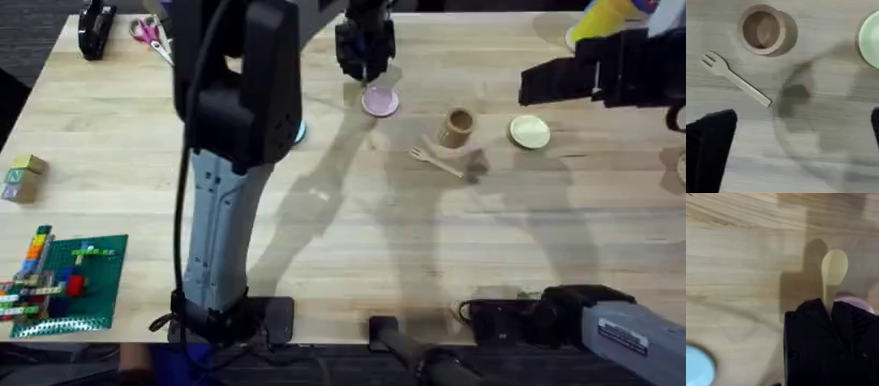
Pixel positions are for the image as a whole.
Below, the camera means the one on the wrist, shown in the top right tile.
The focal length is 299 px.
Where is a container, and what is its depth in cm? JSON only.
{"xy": [764, 29], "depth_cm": 39.4}
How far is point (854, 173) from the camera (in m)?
0.418
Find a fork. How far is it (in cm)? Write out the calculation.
Pixel: (737, 82)
Edge pixels: (702, 55), (772, 101)
Apparent span = √((772 - 702)² + (101 - 55)²) = 84 px
Physical span ≈ 11.7 cm
Distance from the camera = focal length × physical span / apparent span = 299 × 11.7 / 84 = 41.6 cm
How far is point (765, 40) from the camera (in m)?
0.397
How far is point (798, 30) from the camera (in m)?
0.405
